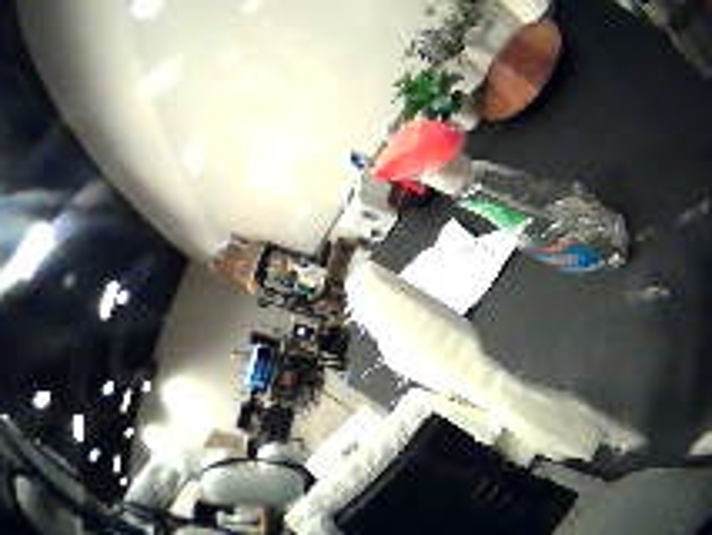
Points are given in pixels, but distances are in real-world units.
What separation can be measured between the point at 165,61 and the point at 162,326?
654.3 centimetres

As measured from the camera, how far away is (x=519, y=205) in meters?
0.17

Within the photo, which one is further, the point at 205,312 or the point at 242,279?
the point at 205,312

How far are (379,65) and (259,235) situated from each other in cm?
224.7

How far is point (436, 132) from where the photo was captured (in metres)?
0.14

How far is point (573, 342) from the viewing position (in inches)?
9.37

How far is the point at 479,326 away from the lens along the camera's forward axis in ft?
1.33

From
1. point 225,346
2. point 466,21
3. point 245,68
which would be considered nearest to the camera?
point 466,21

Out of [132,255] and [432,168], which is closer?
[432,168]

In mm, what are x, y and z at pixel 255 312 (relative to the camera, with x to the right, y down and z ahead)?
(-2415, 1162, 6036)

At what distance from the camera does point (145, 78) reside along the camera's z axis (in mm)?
853

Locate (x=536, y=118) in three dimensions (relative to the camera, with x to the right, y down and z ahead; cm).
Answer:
(34.2, -26.0, 35.1)

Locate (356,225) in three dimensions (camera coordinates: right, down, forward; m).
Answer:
(0.000, -0.162, 0.988)

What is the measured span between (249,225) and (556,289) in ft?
8.33

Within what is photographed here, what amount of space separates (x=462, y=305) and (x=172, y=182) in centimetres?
262.0

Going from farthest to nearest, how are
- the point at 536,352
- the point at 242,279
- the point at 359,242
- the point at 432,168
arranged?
the point at 242,279 → the point at 359,242 → the point at 536,352 → the point at 432,168

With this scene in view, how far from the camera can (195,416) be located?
500.1 cm

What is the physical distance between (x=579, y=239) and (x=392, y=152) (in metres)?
0.17

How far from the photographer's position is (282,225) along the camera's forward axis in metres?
2.15

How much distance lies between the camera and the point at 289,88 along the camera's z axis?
2.695 ft

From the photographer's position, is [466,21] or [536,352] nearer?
[536,352]

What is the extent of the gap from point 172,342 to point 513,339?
7.11 meters

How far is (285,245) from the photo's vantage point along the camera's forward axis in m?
2.62
